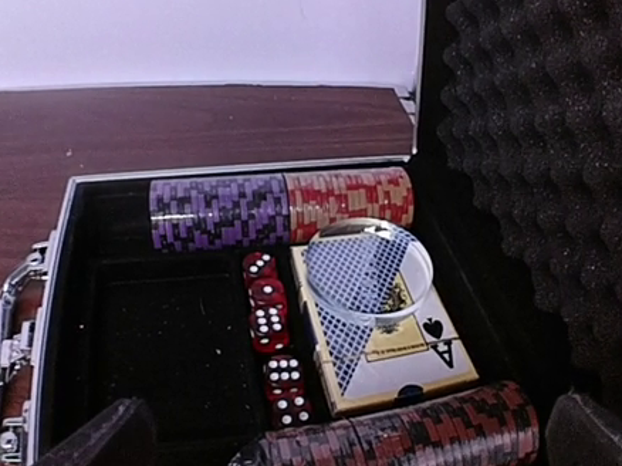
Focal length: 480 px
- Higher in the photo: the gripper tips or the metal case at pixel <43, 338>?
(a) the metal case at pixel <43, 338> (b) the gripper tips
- (a)
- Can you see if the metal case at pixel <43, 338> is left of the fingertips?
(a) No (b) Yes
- (b)
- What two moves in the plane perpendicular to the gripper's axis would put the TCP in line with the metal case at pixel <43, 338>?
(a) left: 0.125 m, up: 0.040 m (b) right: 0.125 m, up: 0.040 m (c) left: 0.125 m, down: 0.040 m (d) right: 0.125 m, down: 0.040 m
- (c)
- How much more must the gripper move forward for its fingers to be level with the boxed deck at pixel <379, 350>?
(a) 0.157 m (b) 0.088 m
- (b)
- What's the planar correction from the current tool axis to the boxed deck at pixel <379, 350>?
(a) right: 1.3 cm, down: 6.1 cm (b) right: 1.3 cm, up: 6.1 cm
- (a)
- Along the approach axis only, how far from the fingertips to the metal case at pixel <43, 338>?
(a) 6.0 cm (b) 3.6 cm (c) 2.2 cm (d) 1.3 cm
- (a)
